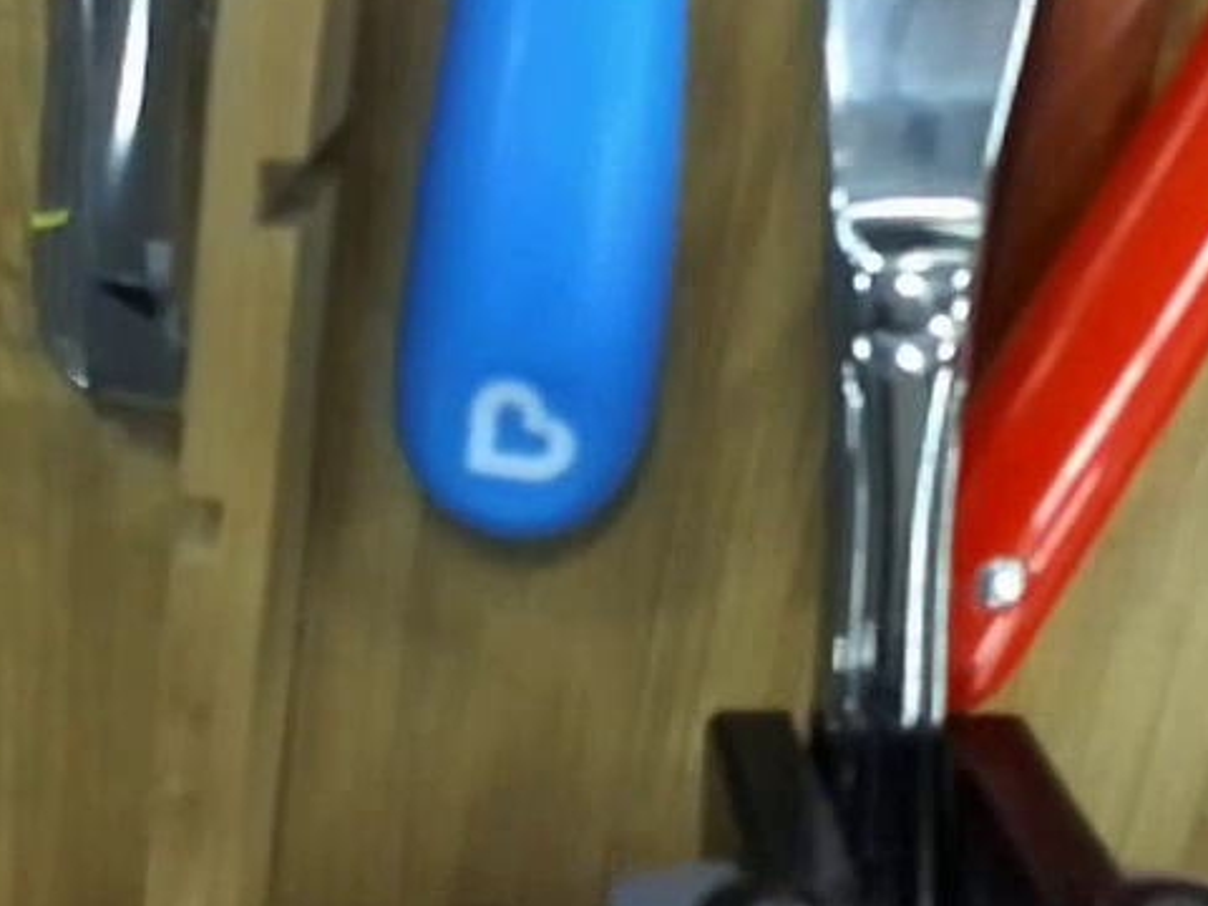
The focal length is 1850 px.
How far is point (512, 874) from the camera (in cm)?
20.1
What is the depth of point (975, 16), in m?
0.148
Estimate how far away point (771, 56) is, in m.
0.164
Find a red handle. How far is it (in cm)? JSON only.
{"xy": [1194, 242], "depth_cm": 15.6}
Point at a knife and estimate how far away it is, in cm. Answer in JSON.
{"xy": [934, 28], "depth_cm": 14.9}
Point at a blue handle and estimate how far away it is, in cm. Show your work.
Location: (544, 182)
Opposite edges: (435, 102), (682, 134)
Apparent size = sqrt((682 - 435)^2 + (134 - 102)^2) = 249 px
True size: about 2.1 cm
Depth = focal length * true size / apparent size = 1850 * 2.1 / 249 = 15.6 cm
